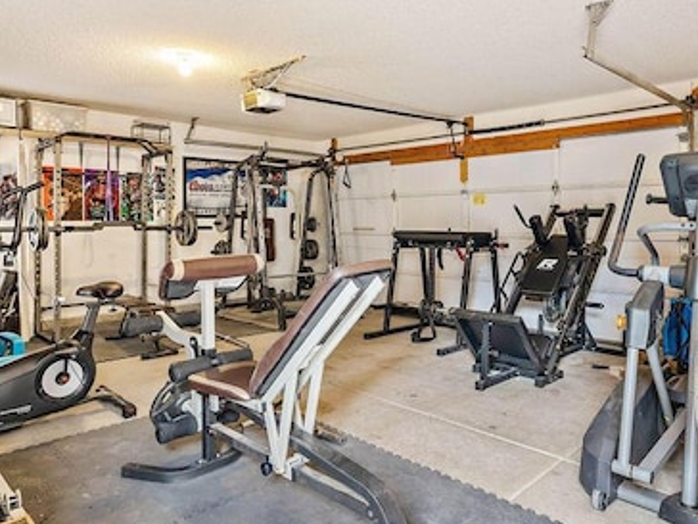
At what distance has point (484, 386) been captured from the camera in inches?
159

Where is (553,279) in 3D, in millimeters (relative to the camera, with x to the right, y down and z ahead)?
(1773, 142, 4504)

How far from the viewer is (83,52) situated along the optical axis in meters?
4.05

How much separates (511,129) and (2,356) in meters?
5.43

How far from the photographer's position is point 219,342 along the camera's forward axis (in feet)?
15.3

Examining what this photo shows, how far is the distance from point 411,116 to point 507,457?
447cm

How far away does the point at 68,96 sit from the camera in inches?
222

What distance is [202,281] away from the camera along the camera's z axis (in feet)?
8.63

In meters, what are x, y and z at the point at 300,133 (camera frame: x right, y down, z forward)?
(-0.72, -1.95, 7.92)

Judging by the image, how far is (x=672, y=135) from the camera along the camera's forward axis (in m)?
4.87

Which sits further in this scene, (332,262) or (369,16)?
(332,262)

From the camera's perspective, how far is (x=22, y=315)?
569 centimetres

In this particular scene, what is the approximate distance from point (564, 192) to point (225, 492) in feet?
15.4

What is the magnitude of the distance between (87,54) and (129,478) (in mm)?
3166

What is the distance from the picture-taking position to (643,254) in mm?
5215

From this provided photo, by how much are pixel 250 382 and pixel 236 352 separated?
2.24 feet

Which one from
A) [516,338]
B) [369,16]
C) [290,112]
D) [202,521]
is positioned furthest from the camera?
[290,112]

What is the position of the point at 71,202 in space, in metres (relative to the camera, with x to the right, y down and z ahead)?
(-3.22, -0.71, 6.26)

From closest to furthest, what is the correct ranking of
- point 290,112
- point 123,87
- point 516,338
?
point 516,338, point 123,87, point 290,112

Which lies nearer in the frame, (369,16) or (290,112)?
(369,16)

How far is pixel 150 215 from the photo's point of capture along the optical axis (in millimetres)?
6670

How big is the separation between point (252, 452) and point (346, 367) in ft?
7.60

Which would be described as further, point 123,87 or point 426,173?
point 426,173
